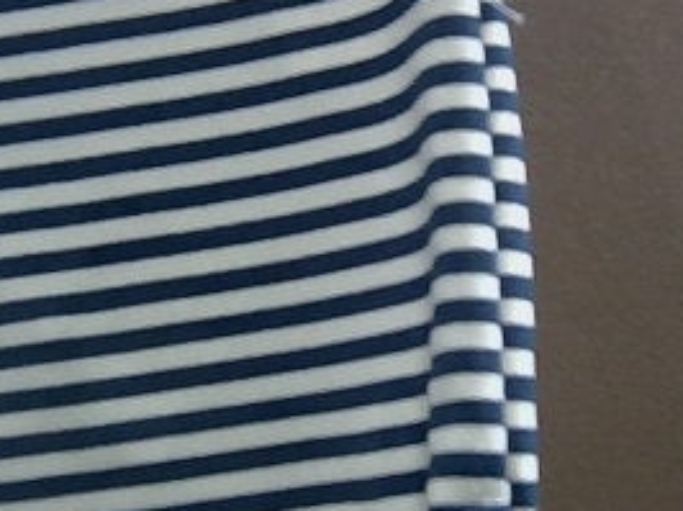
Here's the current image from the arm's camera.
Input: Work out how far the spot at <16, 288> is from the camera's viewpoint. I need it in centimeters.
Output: 16.9
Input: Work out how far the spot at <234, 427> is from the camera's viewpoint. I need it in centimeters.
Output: 16.3
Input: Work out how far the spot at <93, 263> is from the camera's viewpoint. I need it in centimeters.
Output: 16.9
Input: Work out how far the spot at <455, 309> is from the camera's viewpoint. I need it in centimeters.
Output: 16.2
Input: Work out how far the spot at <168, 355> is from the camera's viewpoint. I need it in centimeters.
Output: 16.6
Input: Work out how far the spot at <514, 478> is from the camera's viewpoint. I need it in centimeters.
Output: 15.7
